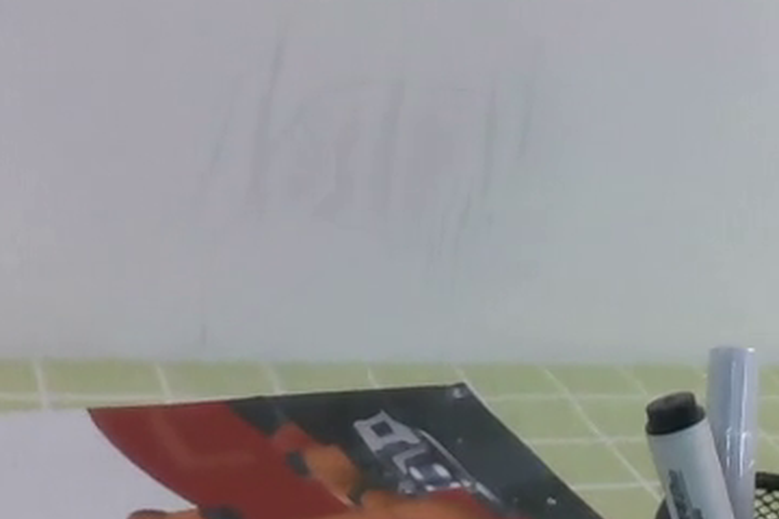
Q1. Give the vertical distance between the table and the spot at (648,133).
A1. Around 123 millimetres.

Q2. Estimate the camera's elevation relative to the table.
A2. Around 262 millimetres.

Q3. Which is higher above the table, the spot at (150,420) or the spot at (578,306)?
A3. The spot at (578,306).

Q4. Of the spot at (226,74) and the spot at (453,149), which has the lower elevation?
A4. The spot at (453,149).

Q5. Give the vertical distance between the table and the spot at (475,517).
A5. Around 0 millimetres.

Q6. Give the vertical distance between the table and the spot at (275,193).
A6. Around 78 millimetres.

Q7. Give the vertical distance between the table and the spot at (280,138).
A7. Around 102 millimetres.

